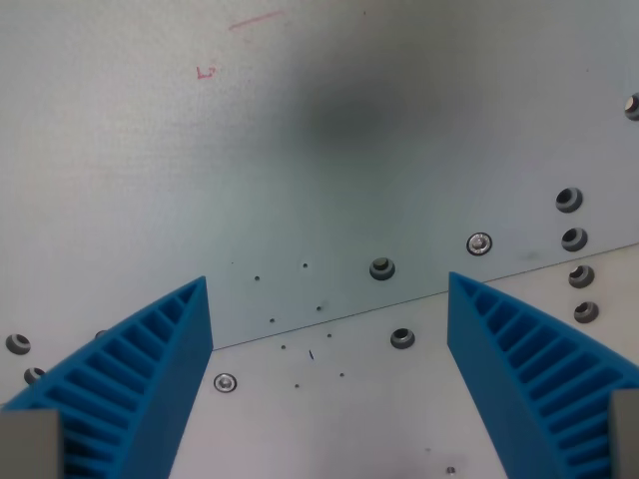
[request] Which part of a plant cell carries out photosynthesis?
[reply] Photosynthesis takes place in the chloroplasts.
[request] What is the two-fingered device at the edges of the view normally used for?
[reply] It is used for grasping and holding objects.
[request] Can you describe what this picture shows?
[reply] Two ridged gripper fingers hover over a pale, smooth surface dotted with holes and round fittings, with a seam running across it and a few reddish marks near the top.
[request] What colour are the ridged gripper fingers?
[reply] Blue
[request] So how far away from us is the spot at (405, 278) in this picture? Measure in centimeters.
[reply] 49.6 centimeters.
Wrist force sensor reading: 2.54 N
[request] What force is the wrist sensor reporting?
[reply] The wrist sensor is reporting 2.54 N.
[request] What distance separates the spot at (480, 208) from the bolted metal counter at (150, 180)? Measure in centimeters.
[reply] 25.2 centimeters.
